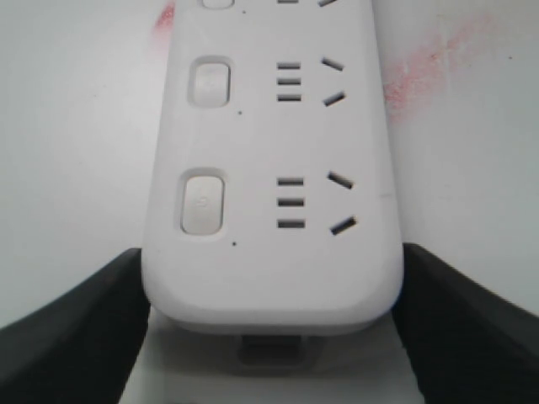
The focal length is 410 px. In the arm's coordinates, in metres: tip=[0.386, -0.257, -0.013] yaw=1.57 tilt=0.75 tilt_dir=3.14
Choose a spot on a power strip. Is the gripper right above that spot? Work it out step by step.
Power strip: at (272, 237)
Spot straight below the gripper: (272, 299)
Error right in the picture ≈ -0.001 m
Error up in the picture ≈ 0.011 m
Picture right, in the arm's axes = (cos(yaw), sin(yaw)) = (cos(1.57), sin(1.57)) = (0.001, 1.000)
Picture up, in the arm's axes = (-sin(yaw), cos(yaw)) = (-1.000, 0.001)
Move = error right × picture right + error up × picture up = -0.001 × (0.001, 1.000) + 0.011 × (-1.000, 0.001) = (-0.011, -0.001) m
Target = tip + move = (0.386, -0.257) + (-0.011, -0.001) = (0.375, -0.258) m
Length of the move = √((-0.011)² + (-0.001)²) = 0.011 m
Lined up (within 0.02 m)? 0.011 < 0.02, so yes
